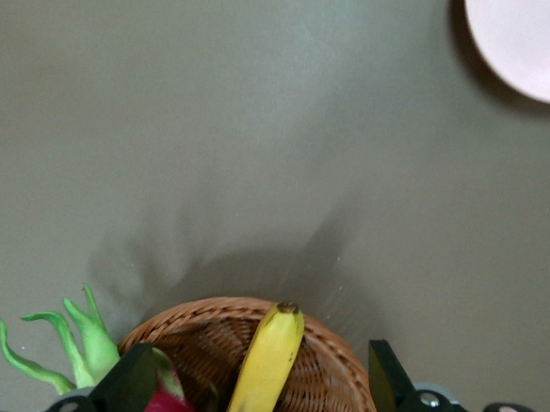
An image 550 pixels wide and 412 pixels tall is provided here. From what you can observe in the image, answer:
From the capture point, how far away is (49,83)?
33.2 centimetres

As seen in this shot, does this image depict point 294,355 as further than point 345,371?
No

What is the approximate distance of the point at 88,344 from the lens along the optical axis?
0.237 m

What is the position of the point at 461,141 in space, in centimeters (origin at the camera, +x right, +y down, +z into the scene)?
(17.5, -6.0, 33.6)

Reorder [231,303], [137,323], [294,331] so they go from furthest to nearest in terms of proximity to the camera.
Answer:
[137,323], [231,303], [294,331]

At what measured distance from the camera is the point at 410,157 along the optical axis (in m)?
0.337

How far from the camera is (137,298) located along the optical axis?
0.348m

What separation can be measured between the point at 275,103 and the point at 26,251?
0.886 feet

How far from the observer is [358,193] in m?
0.341

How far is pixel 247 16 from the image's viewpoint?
0.327 meters

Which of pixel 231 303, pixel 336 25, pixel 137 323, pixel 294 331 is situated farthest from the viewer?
pixel 137 323

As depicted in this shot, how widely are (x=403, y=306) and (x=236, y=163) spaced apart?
212 mm

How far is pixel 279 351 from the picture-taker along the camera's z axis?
0.245 metres

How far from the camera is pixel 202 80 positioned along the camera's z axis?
1.089ft

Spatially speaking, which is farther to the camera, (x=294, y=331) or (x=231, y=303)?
(x=231, y=303)

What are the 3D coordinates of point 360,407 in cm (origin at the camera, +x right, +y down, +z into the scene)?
(6.9, 16.4, 28.7)

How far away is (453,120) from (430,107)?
0.081 feet

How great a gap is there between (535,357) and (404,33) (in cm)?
34.4

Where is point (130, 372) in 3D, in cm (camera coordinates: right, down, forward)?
(-5.0, 5.8, 12.6)

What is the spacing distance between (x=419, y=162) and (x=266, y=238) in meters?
0.161

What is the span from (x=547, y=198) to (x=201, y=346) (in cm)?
35.9

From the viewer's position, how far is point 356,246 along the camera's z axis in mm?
345

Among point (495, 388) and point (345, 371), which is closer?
point (345, 371)
